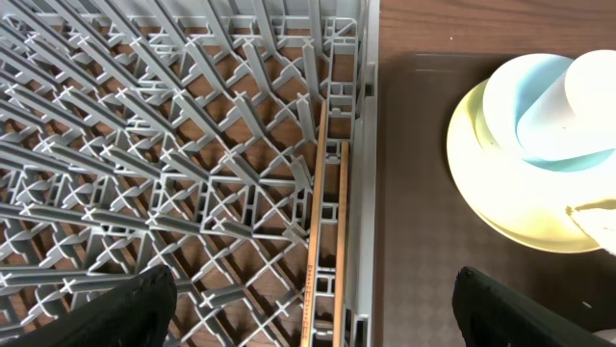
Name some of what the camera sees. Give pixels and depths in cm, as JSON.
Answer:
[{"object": "rack", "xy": [144, 145], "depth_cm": 34.2}, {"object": "plate", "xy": [500, 207], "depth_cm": 30.3}, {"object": "cup", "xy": [549, 120], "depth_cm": 26.3}, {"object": "chopsticks", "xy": [341, 224], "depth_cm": 30.0}]

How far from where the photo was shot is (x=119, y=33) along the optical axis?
38.6 centimetres

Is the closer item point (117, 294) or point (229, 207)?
point (117, 294)

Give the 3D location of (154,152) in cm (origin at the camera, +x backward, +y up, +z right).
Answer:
(-34.9, 2.4, -17.5)

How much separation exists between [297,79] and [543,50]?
0.282 meters

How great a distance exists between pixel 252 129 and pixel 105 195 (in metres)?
0.172

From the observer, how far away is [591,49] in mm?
348

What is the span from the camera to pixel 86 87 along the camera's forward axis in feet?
1.202

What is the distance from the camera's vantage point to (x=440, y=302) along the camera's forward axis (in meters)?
0.288

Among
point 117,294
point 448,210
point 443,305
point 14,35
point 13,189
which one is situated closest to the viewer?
point 117,294

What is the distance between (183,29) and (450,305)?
0.435 meters

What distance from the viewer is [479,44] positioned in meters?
0.362

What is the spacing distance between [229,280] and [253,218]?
2.46 inches

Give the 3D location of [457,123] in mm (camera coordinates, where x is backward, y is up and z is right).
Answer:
(-328, 53, 155)

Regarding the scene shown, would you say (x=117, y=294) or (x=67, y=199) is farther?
(x=67, y=199)

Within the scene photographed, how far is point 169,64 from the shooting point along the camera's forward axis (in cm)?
37.8

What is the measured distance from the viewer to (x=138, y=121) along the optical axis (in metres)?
0.348

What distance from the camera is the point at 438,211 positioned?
0.311m
